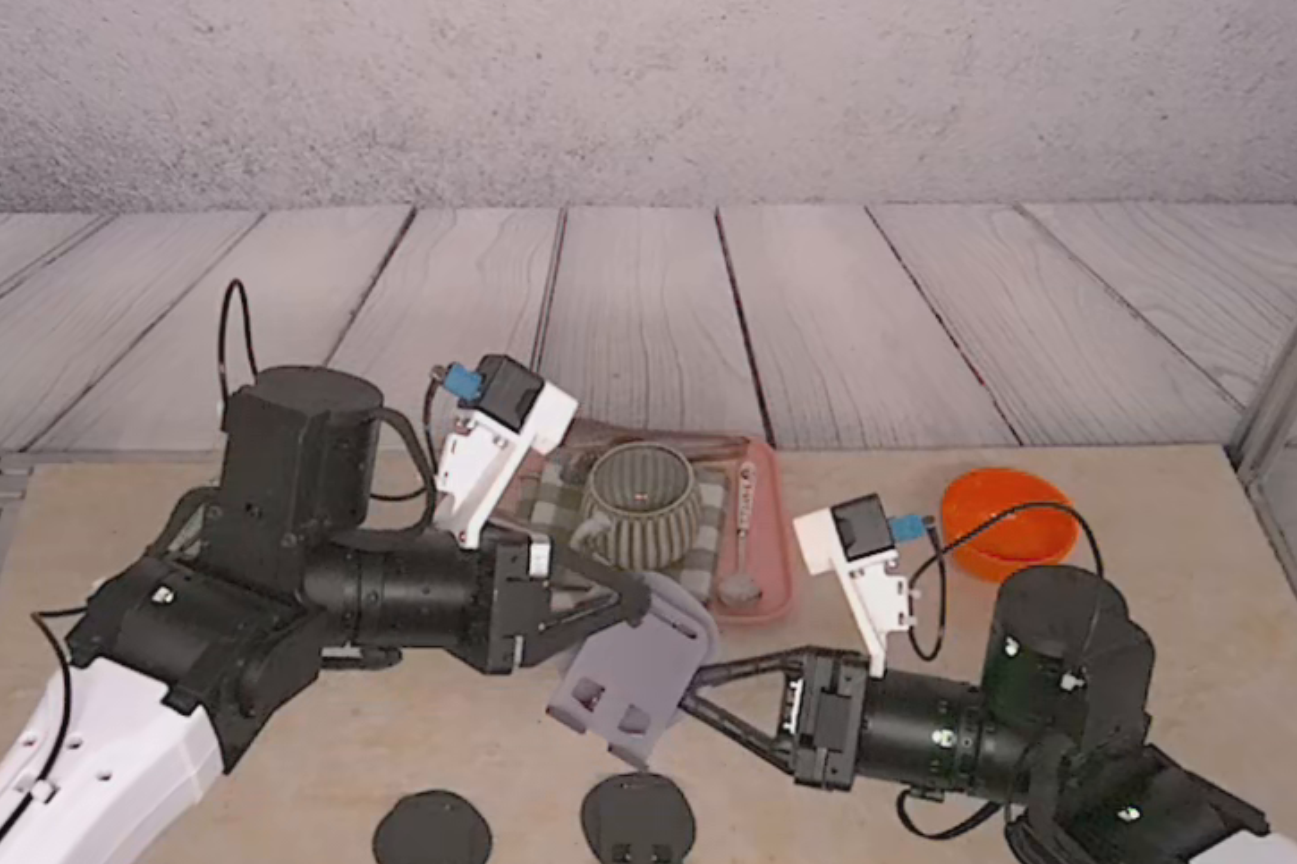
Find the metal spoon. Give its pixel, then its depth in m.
(736, 592), 1.109 m
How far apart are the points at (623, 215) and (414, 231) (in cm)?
17.0
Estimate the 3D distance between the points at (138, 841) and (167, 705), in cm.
5.4
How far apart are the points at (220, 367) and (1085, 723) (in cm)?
40.2
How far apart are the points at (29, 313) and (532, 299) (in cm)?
43.1
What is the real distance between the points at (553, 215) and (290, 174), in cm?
21.0
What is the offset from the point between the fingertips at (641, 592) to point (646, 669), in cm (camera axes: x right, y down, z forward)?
0.4, 4.0, 1.3
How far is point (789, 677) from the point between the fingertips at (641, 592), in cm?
8.6
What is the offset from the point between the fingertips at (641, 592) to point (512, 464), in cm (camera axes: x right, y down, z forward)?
-6.5, -6.2, -5.3
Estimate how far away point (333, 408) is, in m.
0.564
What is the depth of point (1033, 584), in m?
0.622
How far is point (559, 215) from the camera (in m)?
1.090
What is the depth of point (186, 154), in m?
1.044
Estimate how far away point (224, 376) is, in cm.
56.3
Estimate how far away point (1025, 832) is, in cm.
61.7
